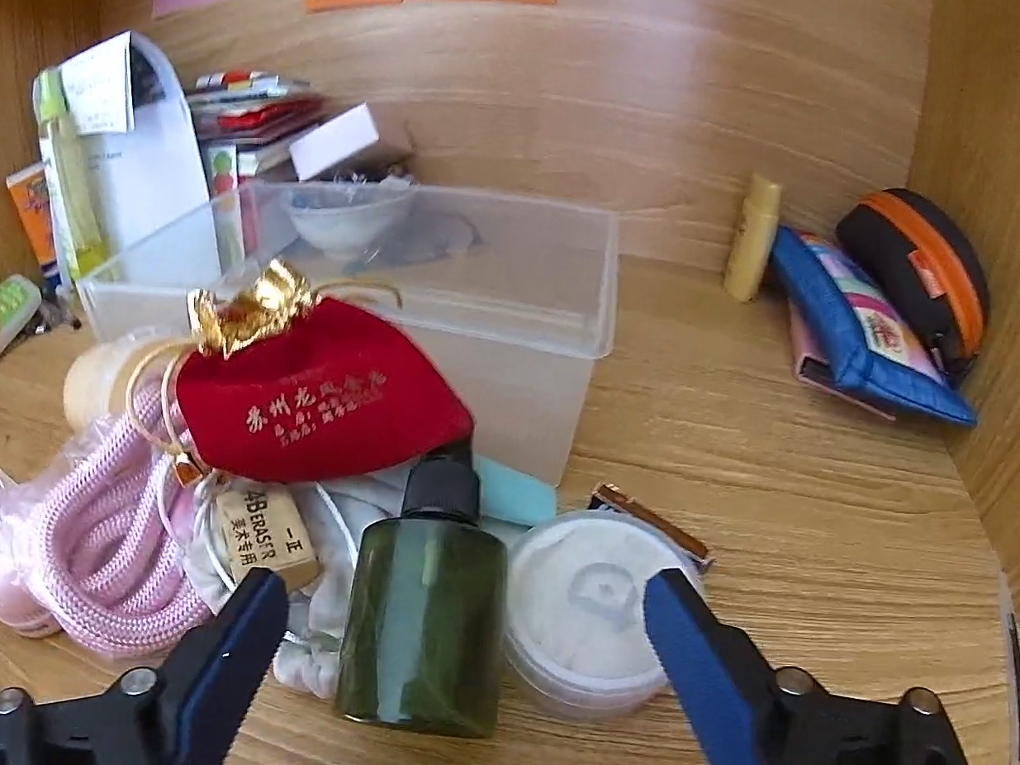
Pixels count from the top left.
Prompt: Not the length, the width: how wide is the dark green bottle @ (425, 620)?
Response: Roughly 3.9 cm

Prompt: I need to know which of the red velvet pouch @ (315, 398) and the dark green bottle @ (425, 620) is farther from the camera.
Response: The red velvet pouch

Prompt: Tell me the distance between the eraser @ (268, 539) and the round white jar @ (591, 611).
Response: Roughly 9.5 cm

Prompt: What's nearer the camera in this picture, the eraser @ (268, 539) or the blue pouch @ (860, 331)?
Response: The eraser

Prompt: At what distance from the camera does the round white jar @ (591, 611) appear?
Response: Roughly 14.1 cm

